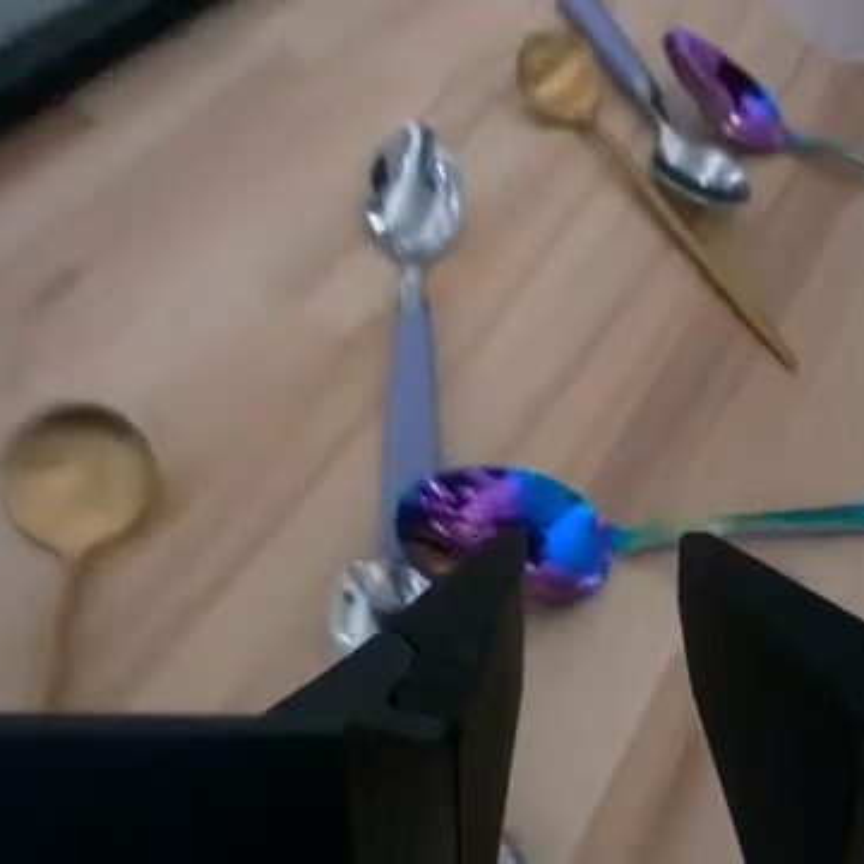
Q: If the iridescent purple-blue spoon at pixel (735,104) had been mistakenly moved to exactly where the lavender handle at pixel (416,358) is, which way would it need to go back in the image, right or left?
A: right
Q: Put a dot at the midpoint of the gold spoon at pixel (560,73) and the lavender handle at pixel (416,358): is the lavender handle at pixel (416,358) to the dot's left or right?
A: left
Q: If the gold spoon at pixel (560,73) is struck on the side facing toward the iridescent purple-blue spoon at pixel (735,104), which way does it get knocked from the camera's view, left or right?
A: left
